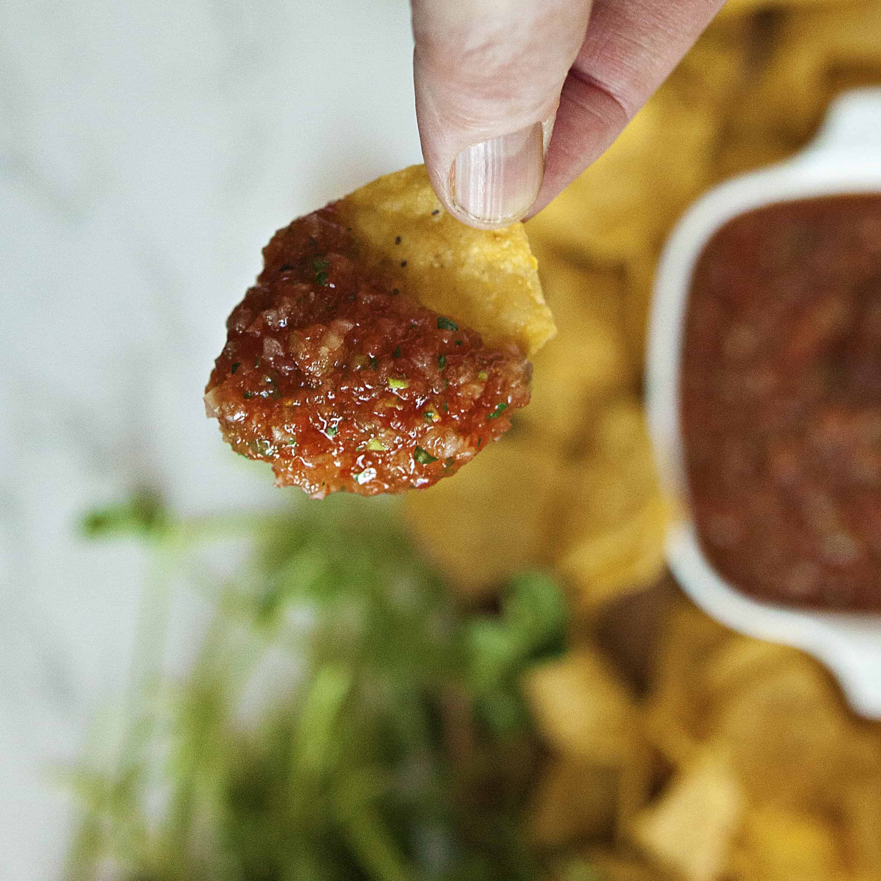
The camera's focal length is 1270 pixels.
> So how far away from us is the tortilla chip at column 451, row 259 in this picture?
~18.8 centimeters
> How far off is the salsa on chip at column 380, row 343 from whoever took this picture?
~17.1 centimeters
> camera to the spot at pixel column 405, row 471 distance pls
~17.1 centimeters
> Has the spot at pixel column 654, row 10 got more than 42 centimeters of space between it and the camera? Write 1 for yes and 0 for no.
0
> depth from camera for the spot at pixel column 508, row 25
~14.8 centimeters
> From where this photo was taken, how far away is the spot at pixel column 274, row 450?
~16.9 centimeters
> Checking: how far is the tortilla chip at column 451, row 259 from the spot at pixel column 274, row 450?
~4.1 centimeters
